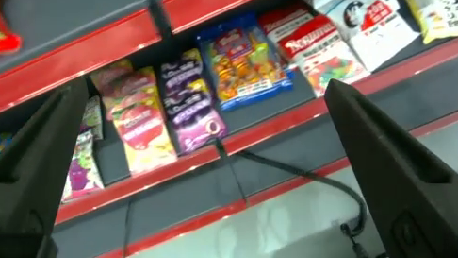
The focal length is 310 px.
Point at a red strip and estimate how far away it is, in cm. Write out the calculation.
Location: (127, 35)
Edges: (9, 71), (23, 101)
Apparent size = √((23 - 9)² + (101 - 71)²) = 33 px
Real size ≈ 3.8 cm
Depth = focal length · real size / apparent size = 310 · 3.8 / 33 = 35.7 cm
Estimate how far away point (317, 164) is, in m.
0.990
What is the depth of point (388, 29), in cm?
67.7
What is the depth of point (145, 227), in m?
1.025
